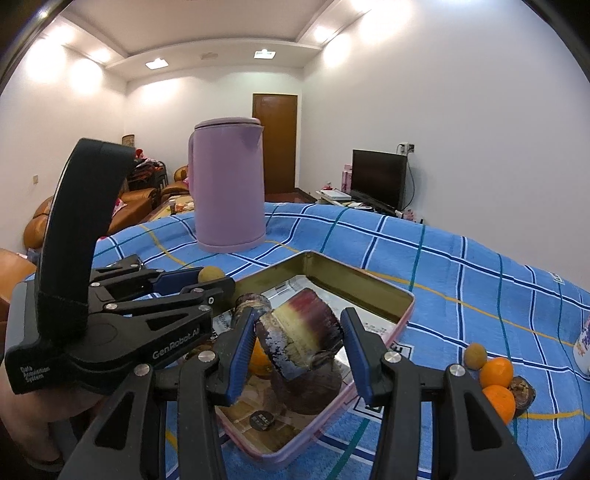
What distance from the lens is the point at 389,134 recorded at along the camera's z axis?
171.9 centimetres

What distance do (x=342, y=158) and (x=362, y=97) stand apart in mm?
844

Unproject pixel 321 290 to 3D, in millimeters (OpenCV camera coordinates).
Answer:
(30, 46, 286)

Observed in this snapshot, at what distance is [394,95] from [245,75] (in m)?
3.203

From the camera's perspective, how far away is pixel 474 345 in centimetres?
16.7

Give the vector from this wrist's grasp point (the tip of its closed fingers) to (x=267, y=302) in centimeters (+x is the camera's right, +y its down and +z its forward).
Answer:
(-3.0, 1.0, 8.6)

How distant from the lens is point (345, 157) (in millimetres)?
2534

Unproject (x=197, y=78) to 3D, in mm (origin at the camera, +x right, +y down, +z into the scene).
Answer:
(-1889, -3303, 2968)

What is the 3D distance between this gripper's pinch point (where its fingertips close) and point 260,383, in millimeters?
84

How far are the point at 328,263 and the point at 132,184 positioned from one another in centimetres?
412.5

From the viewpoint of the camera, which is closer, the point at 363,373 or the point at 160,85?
the point at 363,373

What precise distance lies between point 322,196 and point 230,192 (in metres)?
2.177

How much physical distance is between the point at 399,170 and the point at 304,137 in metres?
2.805

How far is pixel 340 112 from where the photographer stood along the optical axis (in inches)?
96.92

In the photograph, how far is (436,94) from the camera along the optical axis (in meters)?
1.101

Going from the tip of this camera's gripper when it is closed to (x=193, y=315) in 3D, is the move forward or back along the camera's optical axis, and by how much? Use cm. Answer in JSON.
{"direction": "back", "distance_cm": 2.1}

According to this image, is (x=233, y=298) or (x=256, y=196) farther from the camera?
(x=256, y=196)

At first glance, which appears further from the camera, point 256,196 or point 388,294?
point 256,196

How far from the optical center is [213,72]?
9.877ft

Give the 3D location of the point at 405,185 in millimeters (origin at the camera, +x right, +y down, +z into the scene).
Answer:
(880, -564, 1660)

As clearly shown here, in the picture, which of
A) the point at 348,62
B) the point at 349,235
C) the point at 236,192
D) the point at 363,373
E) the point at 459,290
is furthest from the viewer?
the point at 348,62

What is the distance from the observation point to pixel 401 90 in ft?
4.665

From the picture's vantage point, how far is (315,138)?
3.294 metres

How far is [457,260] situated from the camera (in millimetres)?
298

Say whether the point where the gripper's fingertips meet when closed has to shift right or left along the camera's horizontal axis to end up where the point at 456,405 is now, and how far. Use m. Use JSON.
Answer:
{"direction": "right", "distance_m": 0.047}

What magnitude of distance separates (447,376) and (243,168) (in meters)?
0.362

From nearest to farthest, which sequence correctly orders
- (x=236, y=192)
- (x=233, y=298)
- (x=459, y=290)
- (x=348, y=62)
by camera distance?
1. (x=233, y=298)
2. (x=459, y=290)
3. (x=236, y=192)
4. (x=348, y=62)
